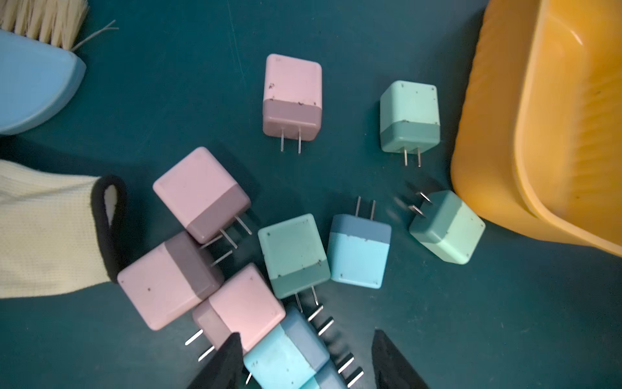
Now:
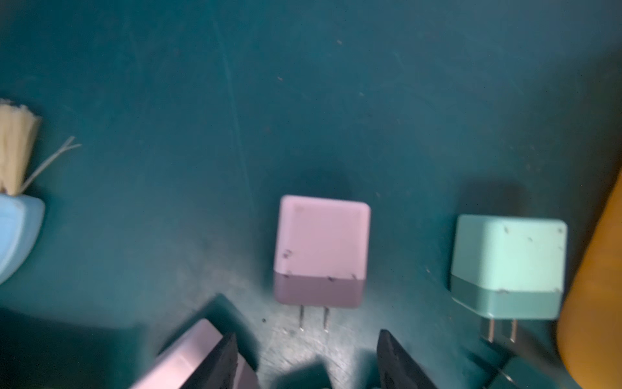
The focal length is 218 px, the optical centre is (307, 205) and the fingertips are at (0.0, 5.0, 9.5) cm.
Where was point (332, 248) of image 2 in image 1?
[300, 86]
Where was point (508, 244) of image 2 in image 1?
[404, 93]
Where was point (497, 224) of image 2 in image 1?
[397, 82]
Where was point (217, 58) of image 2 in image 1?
out of view
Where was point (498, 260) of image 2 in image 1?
[400, 103]
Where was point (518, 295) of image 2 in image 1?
[414, 124]
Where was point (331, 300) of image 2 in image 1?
[301, 119]
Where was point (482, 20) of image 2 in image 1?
out of view
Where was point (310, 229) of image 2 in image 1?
[285, 72]
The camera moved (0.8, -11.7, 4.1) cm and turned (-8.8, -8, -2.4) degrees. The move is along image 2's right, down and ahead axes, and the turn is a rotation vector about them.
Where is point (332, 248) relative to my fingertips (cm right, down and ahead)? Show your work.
In image 1: (300, 86)
Lens distortion: small
Without the rotation = (300, 86) rotated by (8.8, 8, 2.4) degrees = (338, 37)
Shift in y = 37 - 248 = -211 px
Pixels from centre = 37 - 205 = -168 px
Depth = (focal length · move down - pixels from centre · move ahead) / shift = (218 · (-11.7) - (-168) · 4.1) / (-211) = (-2550.6 - (-688.8)) / (-211) = -1861.8 / (-211) = 8.8 cm
Right of the camera = (x - centre x) · depth / focal length = (332 - 307) · 8.8 / 218 = 1.0 cm
Down from the camera = (y - centre y) · depth / focal length = (248 - 205) · 8.8 / 218 = 1.7 cm
From the fingertips = (right, down, depth) - fingertips = (1.0, 1.7, 8.8) - (0.0, 5.0, 9.5) = (1.0, -3.3, -0.7) cm
Between the fingers? no
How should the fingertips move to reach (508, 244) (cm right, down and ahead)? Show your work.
In image 1: (404, 93)
Lens distortion: small
Without the rotation = (404, 93) rotated by (8.8, 8, 2.4) degrees = (462, 40)
Shift in y = 40 - 244 = -204 px
Pixels from centre = 40 - 205 = -165 px
Depth = (focal length · move down - pixels from centre · move ahead) / shift = (218 · (-11.7) - (-165) · 4.1) / (-204) = (-2550.6 - (-676.5)) / (-204) = -1874.1 / (-204) = 9.2 cm
Right of the camera = (x - centre x) · depth / focal length = (508 - 307) · 9.2 / 218 = 8.5 cm
Down from the camera = (y - centre y) · depth / focal length = (244 - 205) · 9.2 / 218 = 1.6 cm
From the fingertips = (right, down, depth) - fingertips = (8.5, 1.6, 9.2) - (0.0, 5.0, 9.5) = (8.5, -3.4, -0.3) cm
Between the fingers? no
